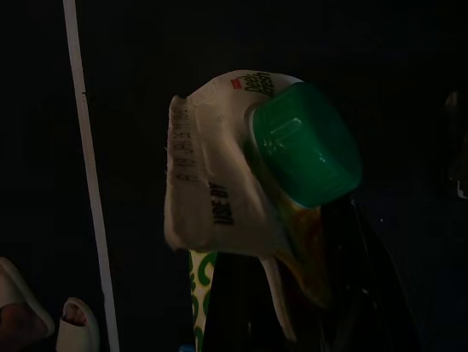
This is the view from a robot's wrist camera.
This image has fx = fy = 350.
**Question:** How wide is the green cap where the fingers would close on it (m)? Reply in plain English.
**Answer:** Maybe 0.019m.

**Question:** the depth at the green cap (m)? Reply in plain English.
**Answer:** Its depth is about 0.065m.

